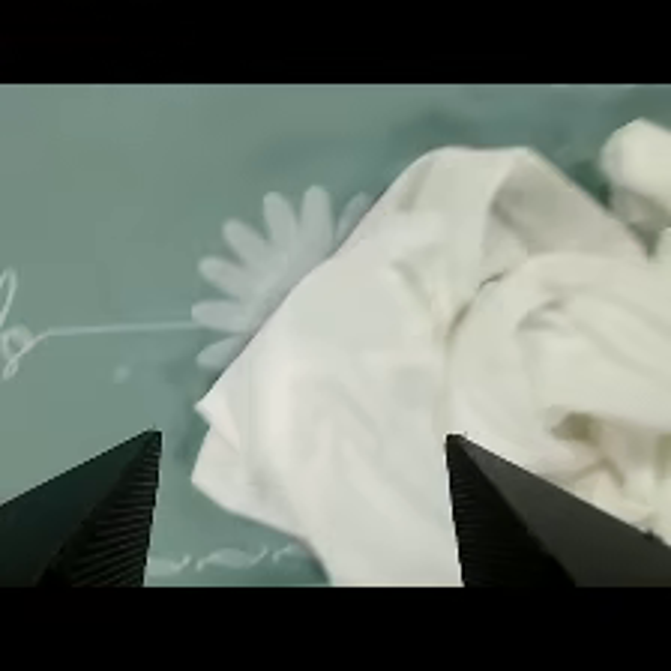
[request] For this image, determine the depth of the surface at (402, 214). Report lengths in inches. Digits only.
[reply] 12.7
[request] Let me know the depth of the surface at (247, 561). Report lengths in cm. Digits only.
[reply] 33.2
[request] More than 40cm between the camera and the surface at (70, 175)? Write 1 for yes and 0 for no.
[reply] 0
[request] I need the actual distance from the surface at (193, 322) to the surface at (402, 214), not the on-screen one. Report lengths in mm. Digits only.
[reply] 105
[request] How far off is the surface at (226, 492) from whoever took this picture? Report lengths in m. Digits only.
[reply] 0.320
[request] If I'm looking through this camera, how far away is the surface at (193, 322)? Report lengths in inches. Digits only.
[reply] 12.1
